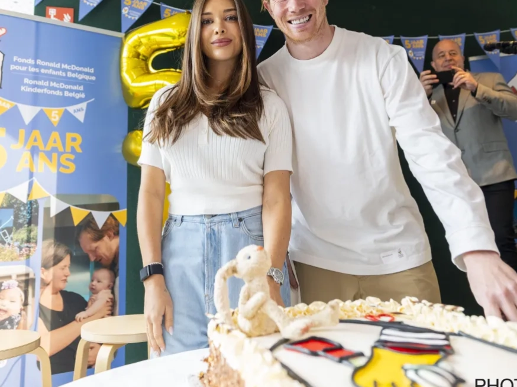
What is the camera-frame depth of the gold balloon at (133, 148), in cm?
241.2
